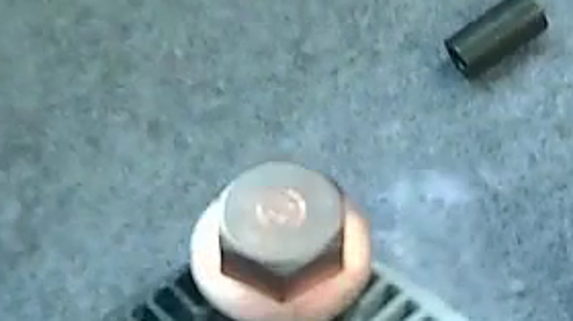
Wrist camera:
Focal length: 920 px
(1) The pinched bolt @ <285, 211> width? (Unit: cm)
Solution: Roughly 1.5 cm
